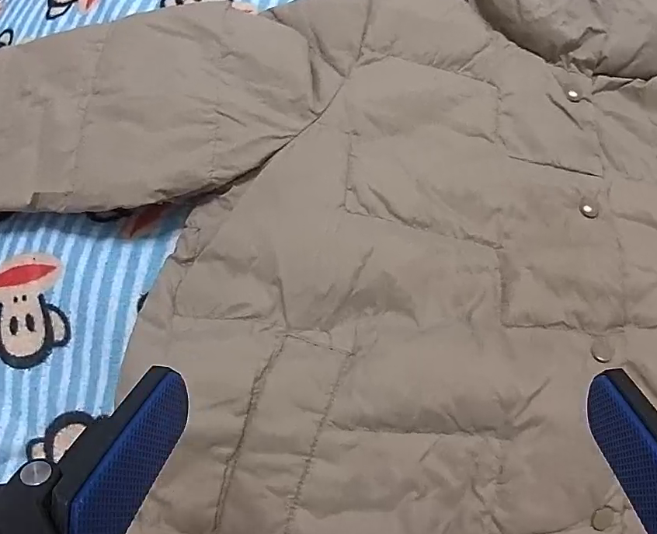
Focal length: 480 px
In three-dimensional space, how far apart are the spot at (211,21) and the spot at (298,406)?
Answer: Close to 26.7 centimeters.
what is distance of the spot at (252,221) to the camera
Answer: Depth: 28.0 centimeters.
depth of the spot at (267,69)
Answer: That's 29.8 centimeters.
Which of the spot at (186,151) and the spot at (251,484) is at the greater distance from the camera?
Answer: The spot at (186,151), it's more distant.
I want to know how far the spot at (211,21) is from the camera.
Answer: Roughly 30.9 centimeters.
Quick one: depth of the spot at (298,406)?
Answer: 24.4 centimeters or so.
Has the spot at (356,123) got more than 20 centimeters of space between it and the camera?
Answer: Yes
